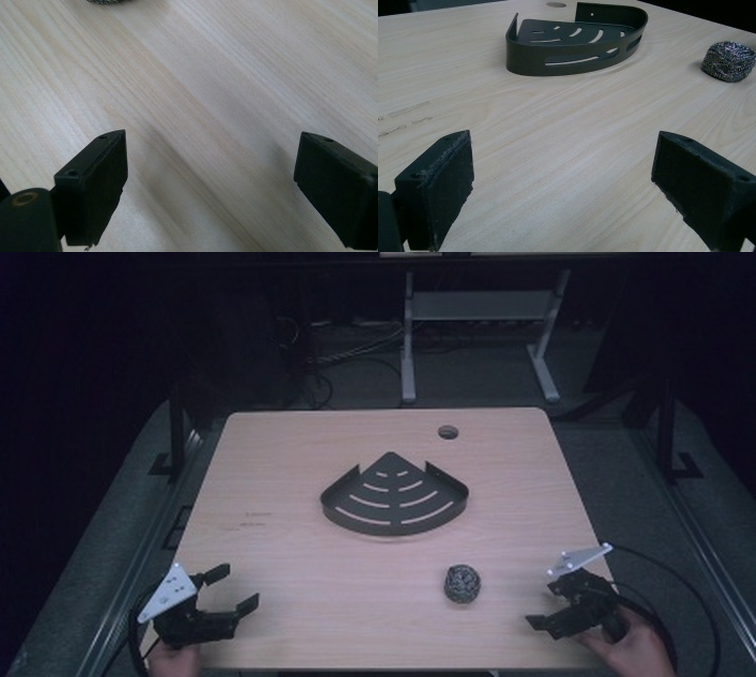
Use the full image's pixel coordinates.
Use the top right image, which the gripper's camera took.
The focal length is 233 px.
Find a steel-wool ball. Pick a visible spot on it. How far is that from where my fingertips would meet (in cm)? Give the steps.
Where the fingertips would meet: pixel (562, 144), depth ≈ 11.4 cm
Steel-wool ball: pixel (728, 53), depth ≈ 31.1 cm
Forward = object depth - fingertip depth = 31.1 - 11.4 = 19.7 cm
Right of the fingertips ≈ 24.1 cm
Down from the fingertips ≈ -11.0 cm
Distance = √(forward² + right² + down²) = √(19.7² + 24.1² + (-11.0)²) = 33.0 cm
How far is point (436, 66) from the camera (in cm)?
30.6
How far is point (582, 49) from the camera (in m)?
0.297
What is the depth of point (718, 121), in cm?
25.5
